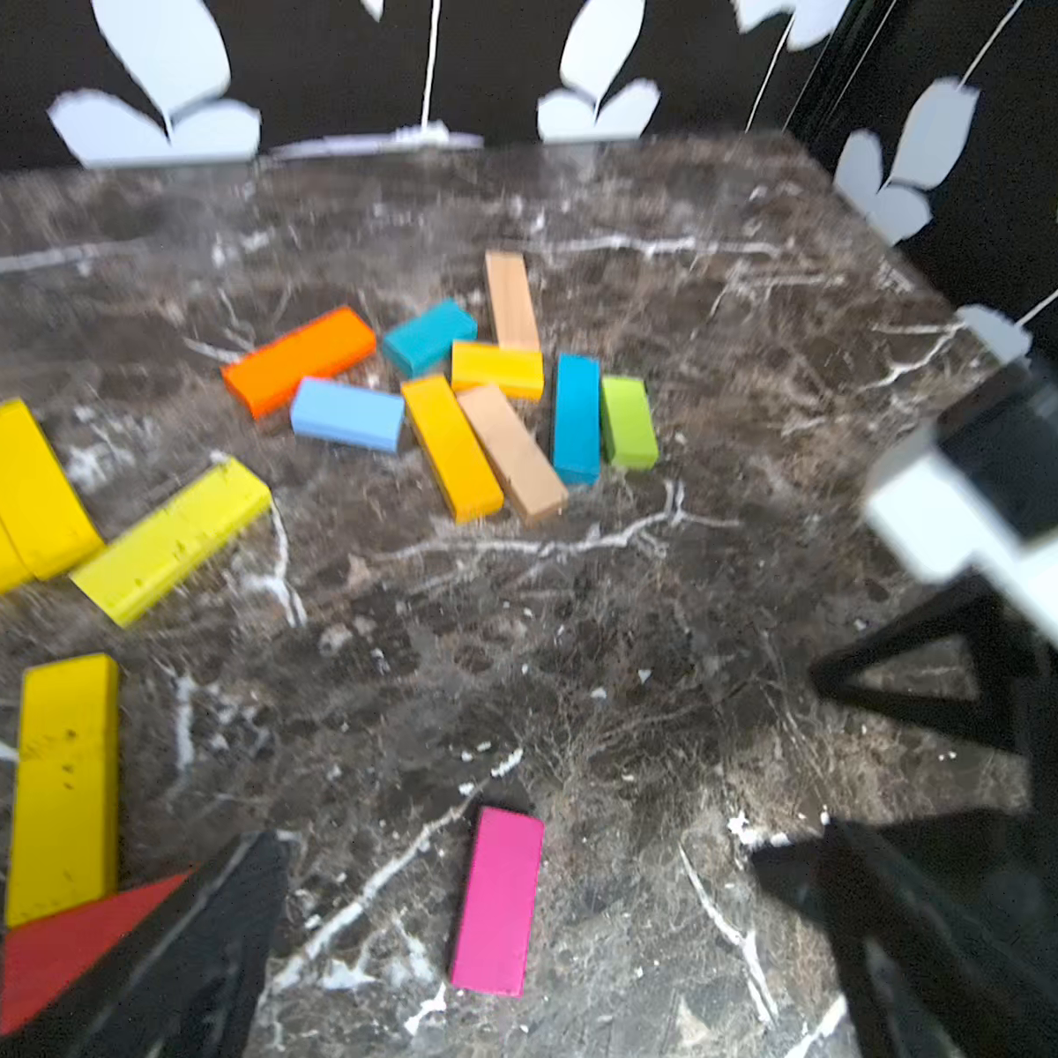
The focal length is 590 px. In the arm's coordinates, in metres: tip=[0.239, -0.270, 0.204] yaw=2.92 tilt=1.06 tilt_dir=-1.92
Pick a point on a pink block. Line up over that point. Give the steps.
Pink block: at (496, 901)
Going straight down, the gripper lands at: (442, 899)
Gap right in the picture ≈ 0.021 m
Gap up in the picture ≈ 0.000 m
Picture right, in the arm's axes = (cos(yaw), sin(yaw)) = (cos(2.92), sin(2.92)) = (-0.976, 0.220)
Picture up, in the arm's axes = (-sin(yaw), cos(yaw)) = (-0.220, -0.976)
Move = gap right * picture right + gap up * picture up = 0.021 * (-0.976, 0.220) + 0.000 * (-0.220, -0.976) = (-0.020, 0.005) m
Target = tip + move = (0.239, -0.270) + (-0.020, 0.005) = (0.219, -0.265) m
Distance to move = sqrt((-0.020)^2 + 0.005^2) = 0.021 m
Lined up already (within 0.02 m)? 0.021 >= 0.02, so no
